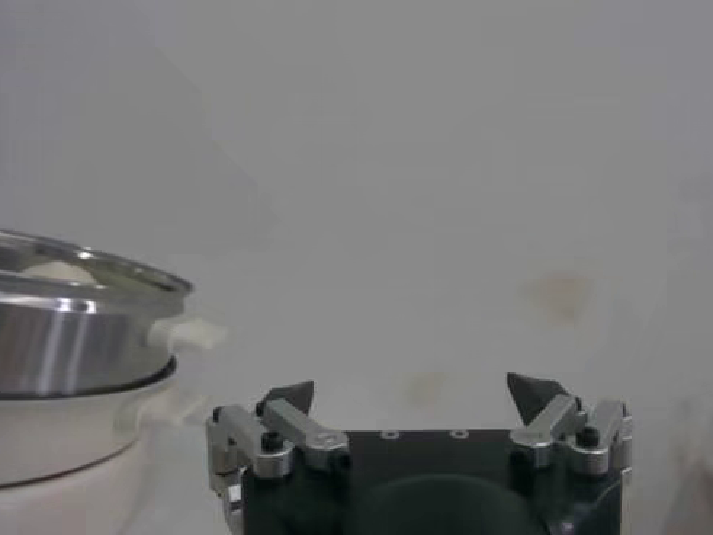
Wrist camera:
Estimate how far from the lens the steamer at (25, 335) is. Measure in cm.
30.3cm
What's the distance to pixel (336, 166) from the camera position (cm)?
69.2cm
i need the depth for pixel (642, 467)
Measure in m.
0.647m
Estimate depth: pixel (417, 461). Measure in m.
0.151m
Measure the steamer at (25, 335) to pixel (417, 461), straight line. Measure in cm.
26.7cm
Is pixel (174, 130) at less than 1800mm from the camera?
Yes
